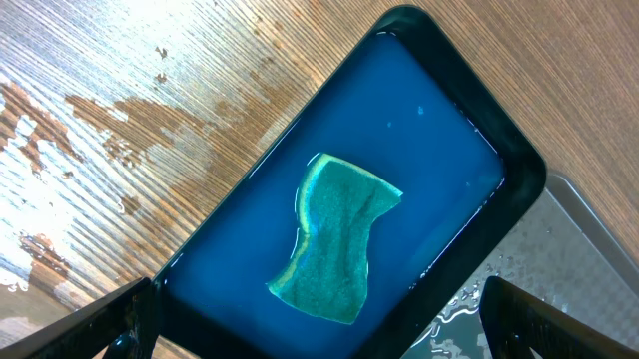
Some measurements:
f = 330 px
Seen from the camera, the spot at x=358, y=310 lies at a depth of 24.5 centimeters.
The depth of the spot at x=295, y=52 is 23.2 centimeters.
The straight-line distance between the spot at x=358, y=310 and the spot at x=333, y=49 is 19.7 centimeters.
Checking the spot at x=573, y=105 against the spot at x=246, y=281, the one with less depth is the spot at x=246, y=281.
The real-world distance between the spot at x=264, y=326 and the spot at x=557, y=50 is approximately 34.6 centimeters.
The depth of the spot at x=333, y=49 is 23.8 centimeters.
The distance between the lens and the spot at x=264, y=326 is 26.1 centimeters.
